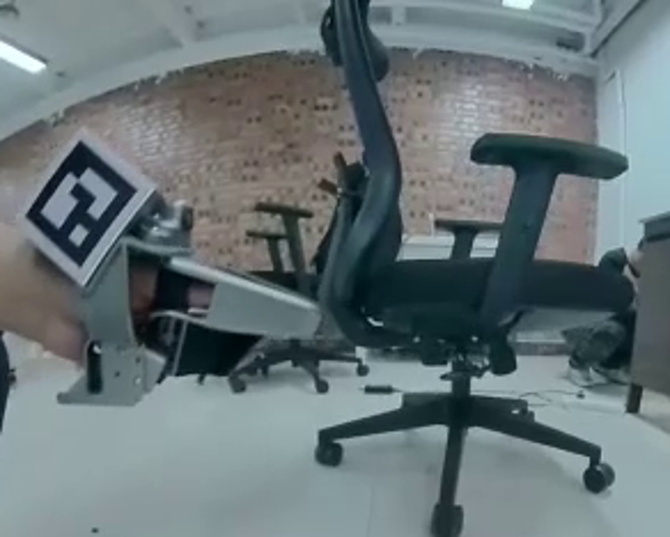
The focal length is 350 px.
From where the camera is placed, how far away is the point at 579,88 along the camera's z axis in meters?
2.932

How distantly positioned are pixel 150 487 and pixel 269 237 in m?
1.693

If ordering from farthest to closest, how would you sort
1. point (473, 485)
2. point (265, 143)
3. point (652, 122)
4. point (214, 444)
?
point (265, 143)
point (652, 122)
point (214, 444)
point (473, 485)

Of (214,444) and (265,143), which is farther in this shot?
(265,143)

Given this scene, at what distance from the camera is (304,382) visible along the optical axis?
184.2cm

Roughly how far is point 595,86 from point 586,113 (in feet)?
1.220

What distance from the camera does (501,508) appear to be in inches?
19.93

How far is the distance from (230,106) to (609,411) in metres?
3.980

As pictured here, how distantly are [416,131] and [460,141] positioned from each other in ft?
1.291

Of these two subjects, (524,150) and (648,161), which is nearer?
(524,150)

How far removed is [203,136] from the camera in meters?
3.644

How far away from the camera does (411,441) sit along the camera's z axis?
35.18 inches

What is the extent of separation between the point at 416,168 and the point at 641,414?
2686mm

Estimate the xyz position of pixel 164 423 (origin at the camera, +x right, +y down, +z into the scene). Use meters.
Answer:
(-0.649, 0.503, 1.193)

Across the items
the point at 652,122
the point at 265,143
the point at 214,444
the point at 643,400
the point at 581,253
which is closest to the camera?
the point at 214,444

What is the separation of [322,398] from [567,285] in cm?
119.3

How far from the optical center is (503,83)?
3.093m

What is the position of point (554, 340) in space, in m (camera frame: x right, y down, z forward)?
(2.026, 0.576, 2.777)

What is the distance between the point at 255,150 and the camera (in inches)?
137.57

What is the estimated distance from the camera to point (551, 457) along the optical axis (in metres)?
0.706

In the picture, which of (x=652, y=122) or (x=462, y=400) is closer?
(x=462, y=400)

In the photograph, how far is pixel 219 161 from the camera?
356.2 centimetres

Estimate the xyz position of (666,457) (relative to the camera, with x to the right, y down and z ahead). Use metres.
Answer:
(0.988, 0.509, 0.612)
